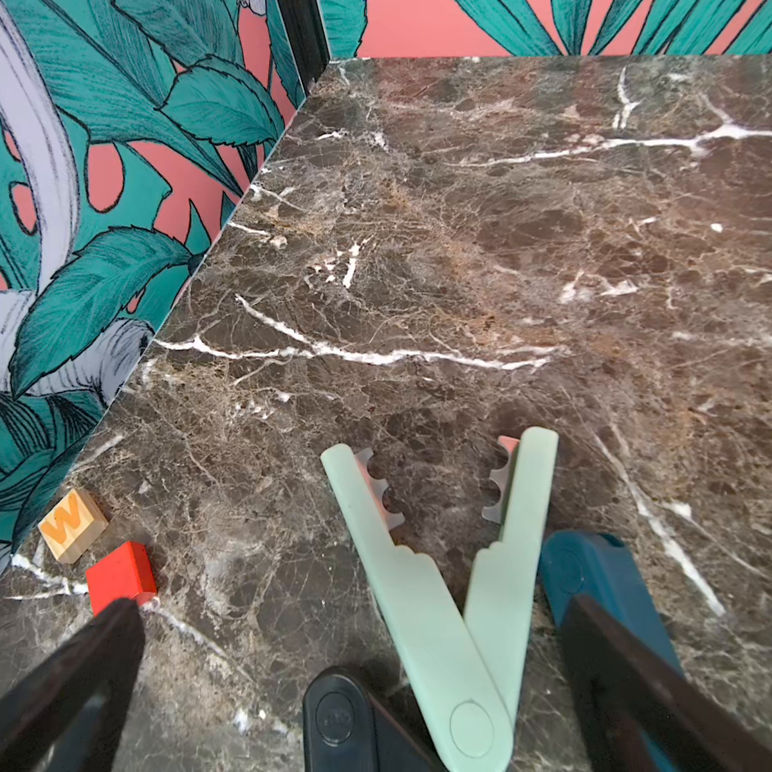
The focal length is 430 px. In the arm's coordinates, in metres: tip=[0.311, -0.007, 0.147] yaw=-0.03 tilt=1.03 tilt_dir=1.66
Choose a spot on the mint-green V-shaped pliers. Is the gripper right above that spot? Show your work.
Mint-green V-shaped pliers: at (410, 601)
Where the gripper would land: (397, 636)
Offset right in the picture: about 0.007 m
Offset up in the picture: about 0.012 m
Picture right, in the arm's axes = (cos(yaw), sin(yaw)) = (cos(-0.03), sin(-0.03)) = (1.000, -0.030)
Picture up, in the arm's axes = (-sin(yaw), cos(yaw)) = (0.030, 1.000)
Move = offset right * picture right + offset up * picture up = 0.007 * (1.000, -0.030) + 0.012 * (0.030, 1.000) = (0.007, 0.012) m
Target = tip + move = (0.311, -0.007) + (0.007, 0.012) = (0.318, 0.005) m
Distance to move = sqrt(0.007^2 + 0.012^2) = 0.014 m
Lined up (within 0.02 m)? 0.014 < 0.02, so yes
